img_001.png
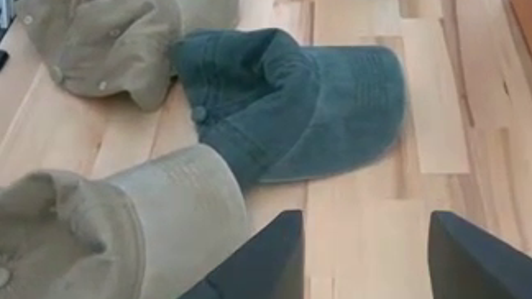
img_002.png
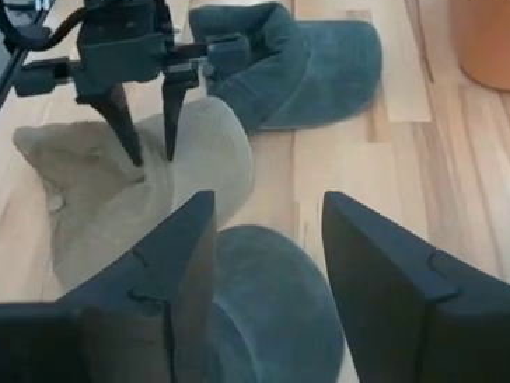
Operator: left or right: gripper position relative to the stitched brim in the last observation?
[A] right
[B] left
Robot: B
